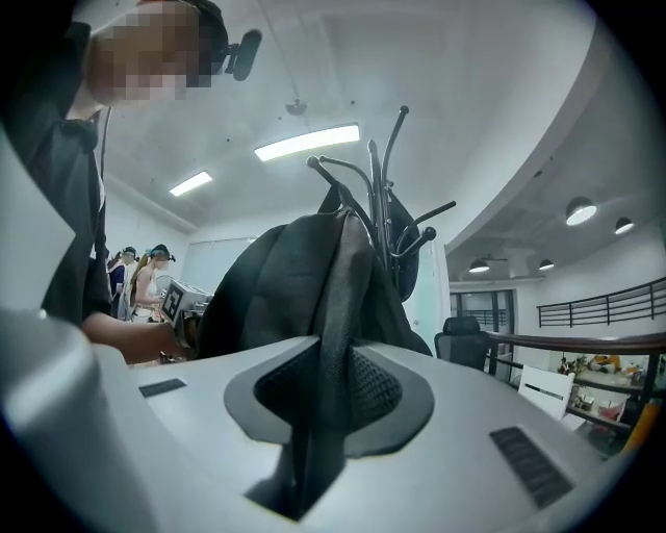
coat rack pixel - (379, 198)
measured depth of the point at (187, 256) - 3.06 meters.
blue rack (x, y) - Can't see any blue rack.
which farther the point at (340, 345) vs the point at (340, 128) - The point at (340, 128).
